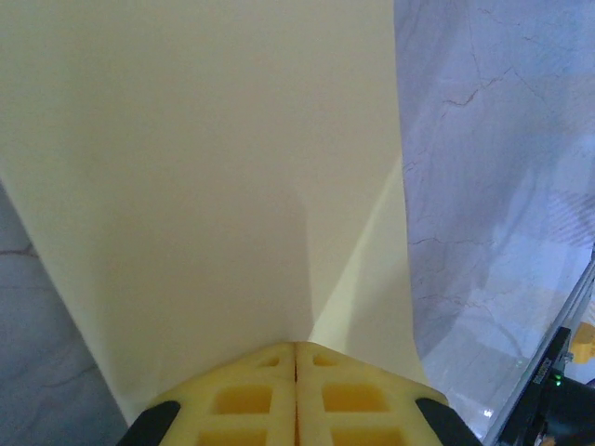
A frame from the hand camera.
Identify the one closer to the camera: the sheet at (204, 167) or the spot at (332, 295).

sheet at (204, 167)

Which sits further from the lens, the spot at (397, 382) or the spot at (369, 231)?

spot at (369, 231)

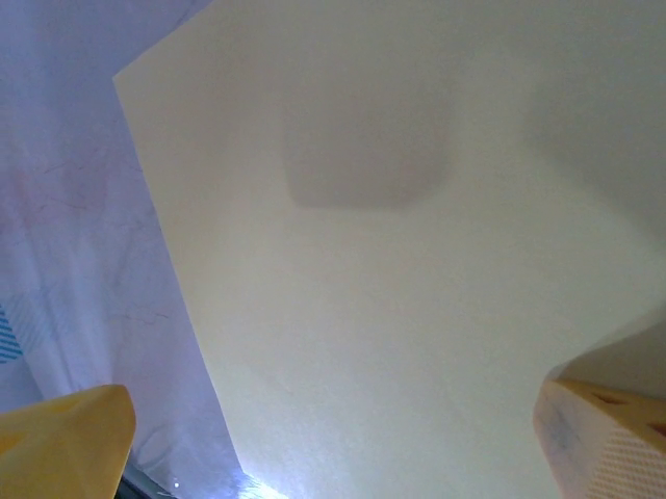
Identify the one closer to the camera: the spot at (187, 420) or the paper at (396, 291).

paper at (396, 291)

Which sits further from the lens, the spot at (175, 90) or the spot at (39, 18)?

spot at (39, 18)

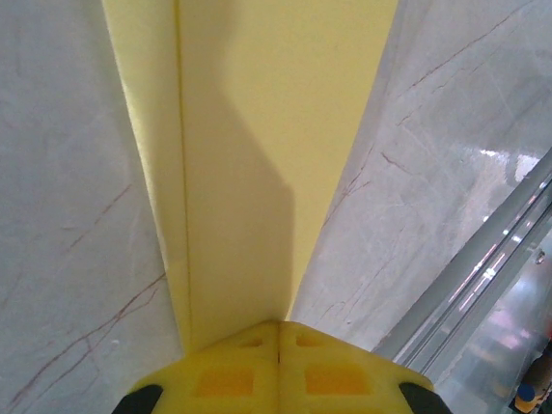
Identify the one closer to the camera: the yellow paper at (280, 112) or the spot at (389, 87).

yellow paper at (280, 112)

Which sits further from the lens, the spot at (355, 179) or the spot at (224, 118)?

spot at (355, 179)

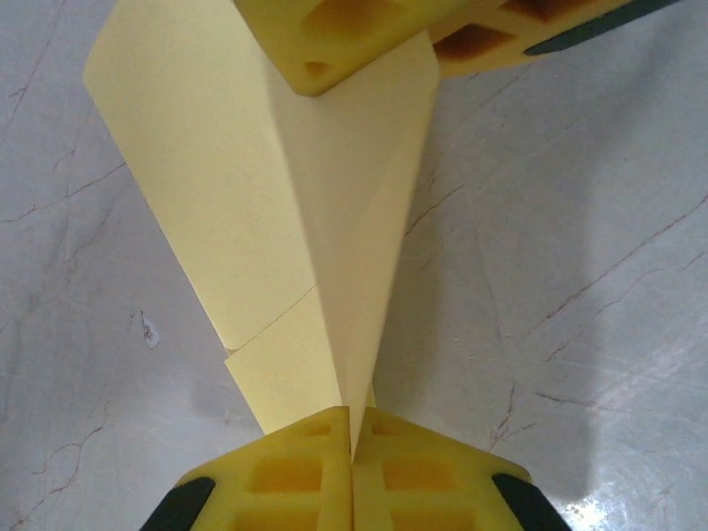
Identify the one closer to the camera: the spot at (590, 480) or the spot at (313, 459).

spot at (313, 459)

